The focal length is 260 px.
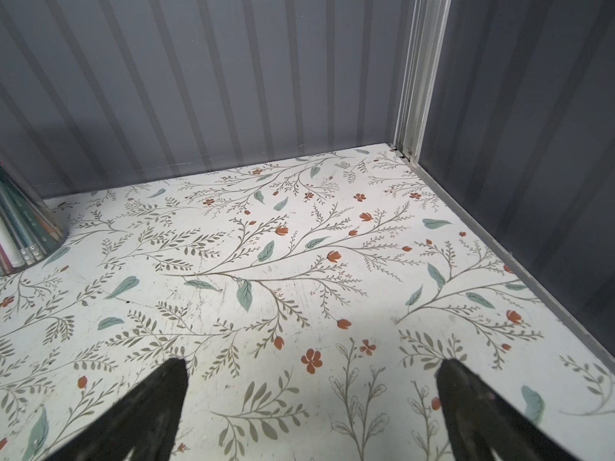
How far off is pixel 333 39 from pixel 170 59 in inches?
9.18

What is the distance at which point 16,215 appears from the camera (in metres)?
0.282

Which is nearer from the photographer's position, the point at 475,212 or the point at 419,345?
the point at 419,345

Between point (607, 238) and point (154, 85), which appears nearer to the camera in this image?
point (607, 238)

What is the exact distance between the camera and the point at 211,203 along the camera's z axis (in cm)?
37.0

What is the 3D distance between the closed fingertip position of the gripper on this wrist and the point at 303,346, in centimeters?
12.7

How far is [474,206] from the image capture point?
1.181ft

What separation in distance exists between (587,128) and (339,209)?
9.49 inches

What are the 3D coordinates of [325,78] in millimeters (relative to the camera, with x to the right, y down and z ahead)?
(30, -228, 410)

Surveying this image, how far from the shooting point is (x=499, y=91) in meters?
0.294

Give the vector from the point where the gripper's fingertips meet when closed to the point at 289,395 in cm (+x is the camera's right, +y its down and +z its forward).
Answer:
(-1.4, 6.4, 9.6)

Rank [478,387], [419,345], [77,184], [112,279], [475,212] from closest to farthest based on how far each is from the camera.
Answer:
[478,387], [419,345], [112,279], [475,212], [77,184]

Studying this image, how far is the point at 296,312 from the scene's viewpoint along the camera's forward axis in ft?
0.782

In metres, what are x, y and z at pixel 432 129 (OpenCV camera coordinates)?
(0.213, -0.161, 0.431)

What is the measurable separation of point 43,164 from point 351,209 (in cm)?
48.4

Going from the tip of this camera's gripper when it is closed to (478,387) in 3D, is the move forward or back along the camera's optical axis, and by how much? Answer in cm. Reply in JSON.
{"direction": "back", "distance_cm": 1.7}

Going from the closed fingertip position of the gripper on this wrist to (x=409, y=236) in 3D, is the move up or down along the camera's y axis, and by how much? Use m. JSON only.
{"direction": "up", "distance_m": 0.043}

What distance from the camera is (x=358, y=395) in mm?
187

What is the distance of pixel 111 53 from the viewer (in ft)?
1.130

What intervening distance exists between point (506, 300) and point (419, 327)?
8.6 cm

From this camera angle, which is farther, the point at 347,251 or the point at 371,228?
the point at 371,228

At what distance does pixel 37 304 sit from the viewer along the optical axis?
26.6cm

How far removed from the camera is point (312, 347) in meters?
0.214

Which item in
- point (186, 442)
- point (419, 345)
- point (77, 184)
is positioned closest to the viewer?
point (186, 442)

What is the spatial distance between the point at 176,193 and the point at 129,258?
12.3cm

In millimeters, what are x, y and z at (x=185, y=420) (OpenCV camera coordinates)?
(-85, 124, 186)

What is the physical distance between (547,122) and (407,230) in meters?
0.165
